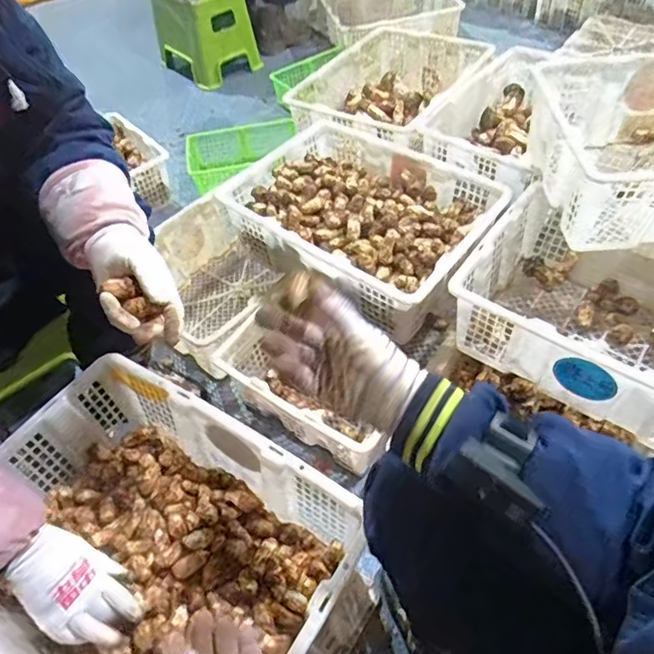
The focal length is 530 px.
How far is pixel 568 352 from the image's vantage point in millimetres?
784

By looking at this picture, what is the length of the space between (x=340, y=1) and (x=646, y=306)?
6.274 feet

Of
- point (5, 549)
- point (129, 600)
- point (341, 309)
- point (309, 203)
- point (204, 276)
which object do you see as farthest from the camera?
point (204, 276)

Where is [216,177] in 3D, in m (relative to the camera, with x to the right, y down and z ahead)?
(-0.370, -0.499, 1.769)

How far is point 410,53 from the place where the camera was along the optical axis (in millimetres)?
1575

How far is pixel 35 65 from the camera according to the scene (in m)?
0.632

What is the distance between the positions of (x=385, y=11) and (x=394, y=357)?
2436 mm

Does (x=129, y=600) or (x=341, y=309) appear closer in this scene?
(x=341, y=309)

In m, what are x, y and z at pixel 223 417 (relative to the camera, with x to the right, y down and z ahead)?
(-0.142, 0.124, 0.729)

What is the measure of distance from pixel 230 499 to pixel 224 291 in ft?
2.238

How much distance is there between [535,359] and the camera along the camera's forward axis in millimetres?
863

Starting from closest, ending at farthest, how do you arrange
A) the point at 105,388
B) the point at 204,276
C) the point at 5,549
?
the point at 5,549
the point at 105,388
the point at 204,276

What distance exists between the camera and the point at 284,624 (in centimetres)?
66.0

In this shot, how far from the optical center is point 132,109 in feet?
6.772

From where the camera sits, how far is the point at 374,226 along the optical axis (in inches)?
39.86

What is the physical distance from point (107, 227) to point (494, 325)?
592mm

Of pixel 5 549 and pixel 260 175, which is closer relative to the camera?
pixel 5 549

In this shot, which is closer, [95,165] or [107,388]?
[95,165]

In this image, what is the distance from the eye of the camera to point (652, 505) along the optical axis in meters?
0.357

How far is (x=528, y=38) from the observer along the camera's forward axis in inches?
93.70

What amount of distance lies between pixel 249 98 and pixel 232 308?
111.3 centimetres

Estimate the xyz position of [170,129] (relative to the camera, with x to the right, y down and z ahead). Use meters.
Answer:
(-0.588, -0.745, 1.998)

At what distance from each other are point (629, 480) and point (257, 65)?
2.221 meters
